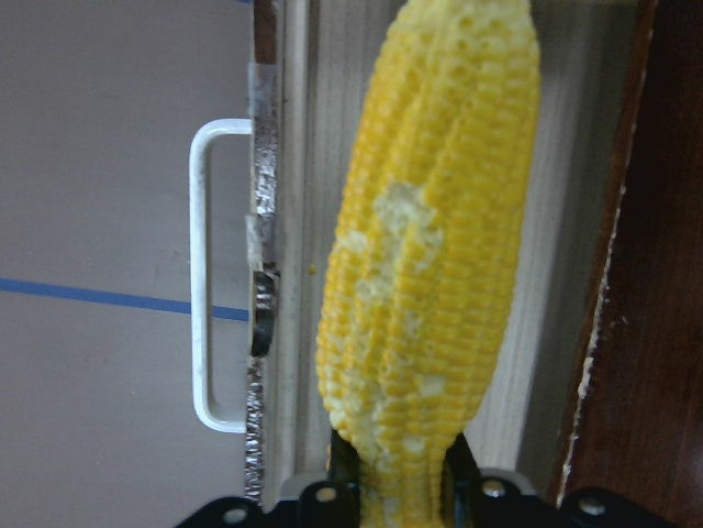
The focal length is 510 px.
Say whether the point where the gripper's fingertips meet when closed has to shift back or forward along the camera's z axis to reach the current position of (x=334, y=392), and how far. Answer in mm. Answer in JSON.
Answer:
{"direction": "back", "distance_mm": 37}

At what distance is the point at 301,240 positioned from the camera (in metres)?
0.27

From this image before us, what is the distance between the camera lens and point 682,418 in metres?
0.23

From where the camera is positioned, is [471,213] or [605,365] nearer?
[471,213]

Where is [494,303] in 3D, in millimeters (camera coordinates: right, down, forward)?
(32, 8, 116)

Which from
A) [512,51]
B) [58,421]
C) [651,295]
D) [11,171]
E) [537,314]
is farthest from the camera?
[58,421]

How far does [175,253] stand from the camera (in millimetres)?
401

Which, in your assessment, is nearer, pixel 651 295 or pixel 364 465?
pixel 364 465

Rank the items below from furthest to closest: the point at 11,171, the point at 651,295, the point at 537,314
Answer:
the point at 11,171, the point at 537,314, the point at 651,295

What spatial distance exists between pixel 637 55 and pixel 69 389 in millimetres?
448

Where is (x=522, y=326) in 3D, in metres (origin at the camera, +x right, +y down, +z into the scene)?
(0.103, 0.037, 0.312)

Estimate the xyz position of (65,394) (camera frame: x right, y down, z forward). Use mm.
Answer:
(-238, 105, 418)

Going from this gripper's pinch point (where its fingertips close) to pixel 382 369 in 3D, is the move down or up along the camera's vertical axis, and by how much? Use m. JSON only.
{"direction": "up", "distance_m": 0.034}

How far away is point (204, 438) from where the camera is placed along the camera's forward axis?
1.447 ft

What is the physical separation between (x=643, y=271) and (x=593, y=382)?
0.175 ft

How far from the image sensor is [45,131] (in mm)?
370

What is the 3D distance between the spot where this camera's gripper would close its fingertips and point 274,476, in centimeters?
12.7

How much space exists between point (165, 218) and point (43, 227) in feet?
0.30

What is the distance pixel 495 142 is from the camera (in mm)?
107

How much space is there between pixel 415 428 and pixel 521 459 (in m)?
0.25

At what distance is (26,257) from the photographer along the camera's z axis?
1.278 ft

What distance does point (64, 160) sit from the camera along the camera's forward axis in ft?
1.23

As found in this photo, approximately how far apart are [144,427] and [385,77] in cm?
41.1

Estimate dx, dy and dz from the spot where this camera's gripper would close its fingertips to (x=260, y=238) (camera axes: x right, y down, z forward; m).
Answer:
(-0.053, -0.070, 0.060)

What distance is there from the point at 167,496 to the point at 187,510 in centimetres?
2.3

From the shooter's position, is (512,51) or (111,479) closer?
(512,51)

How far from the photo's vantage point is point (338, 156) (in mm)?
274
